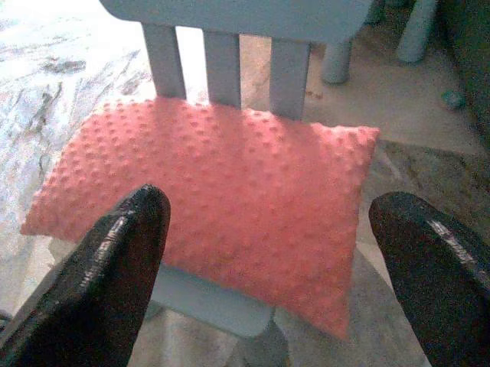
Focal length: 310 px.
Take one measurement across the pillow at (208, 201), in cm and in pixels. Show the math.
True size ≈ 21.4 cm
Edge pixels: (186, 269), (239, 110)
Size in pixels = √((239 - 186)² + (269 - 110)²) = 168 px
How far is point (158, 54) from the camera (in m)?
0.445
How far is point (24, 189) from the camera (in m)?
0.885
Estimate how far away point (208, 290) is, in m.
0.373
